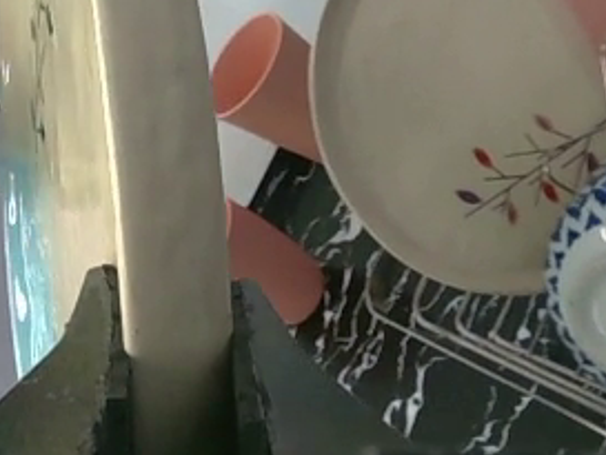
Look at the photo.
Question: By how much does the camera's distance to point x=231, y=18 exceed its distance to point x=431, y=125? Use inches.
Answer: 12.7 inches

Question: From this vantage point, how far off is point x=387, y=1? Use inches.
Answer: 16.6 inches

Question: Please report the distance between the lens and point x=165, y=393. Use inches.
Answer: 4.1 inches

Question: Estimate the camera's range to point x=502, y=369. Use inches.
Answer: 20.3 inches

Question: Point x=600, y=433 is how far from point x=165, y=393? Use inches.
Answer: 15.7 inches

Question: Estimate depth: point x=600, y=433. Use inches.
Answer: 18.0 inches

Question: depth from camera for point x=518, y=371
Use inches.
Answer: 19.9 inches

